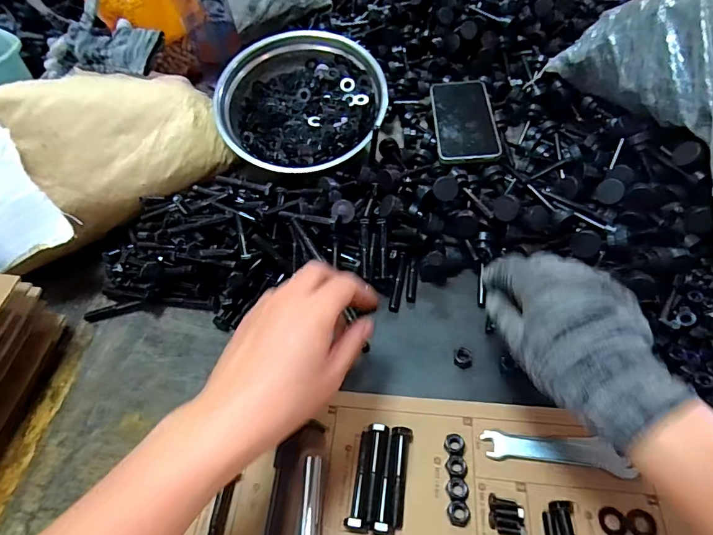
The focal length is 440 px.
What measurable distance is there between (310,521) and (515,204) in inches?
13.12

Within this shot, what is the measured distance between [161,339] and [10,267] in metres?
0.159

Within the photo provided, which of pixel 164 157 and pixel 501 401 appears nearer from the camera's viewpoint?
pixel 501 401

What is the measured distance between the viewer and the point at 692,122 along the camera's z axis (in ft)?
1.401

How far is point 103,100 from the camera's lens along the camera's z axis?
482mm

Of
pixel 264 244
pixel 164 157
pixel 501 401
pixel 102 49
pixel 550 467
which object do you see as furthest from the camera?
pixel 102 49

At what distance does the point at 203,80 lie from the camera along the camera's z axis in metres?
0.713

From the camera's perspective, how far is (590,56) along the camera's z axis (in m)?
0.530

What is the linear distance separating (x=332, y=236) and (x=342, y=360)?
200 mm

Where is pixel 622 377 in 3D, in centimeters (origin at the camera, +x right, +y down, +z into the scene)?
(15.2, 6.3, 24.9)

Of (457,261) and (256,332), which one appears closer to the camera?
(256,332)

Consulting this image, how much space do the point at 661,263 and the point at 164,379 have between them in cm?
47.5

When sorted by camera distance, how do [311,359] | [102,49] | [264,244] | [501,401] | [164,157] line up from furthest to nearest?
[102,49]
[164,157]
[264,244]
[501,401]
[311,359]

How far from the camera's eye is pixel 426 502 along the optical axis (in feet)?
1.104

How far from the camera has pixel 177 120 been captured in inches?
21.13

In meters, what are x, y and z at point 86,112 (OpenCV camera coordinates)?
(-0.294, -0.169, 0.474)

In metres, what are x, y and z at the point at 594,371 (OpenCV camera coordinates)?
(0.139, 0.061, 0.255)

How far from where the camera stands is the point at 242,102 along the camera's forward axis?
596mm

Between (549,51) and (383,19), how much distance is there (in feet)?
0.910

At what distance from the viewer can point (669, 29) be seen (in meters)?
0.440

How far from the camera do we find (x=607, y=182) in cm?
45.1

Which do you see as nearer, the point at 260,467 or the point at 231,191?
the point at 260,467

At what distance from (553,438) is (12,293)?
471 mm
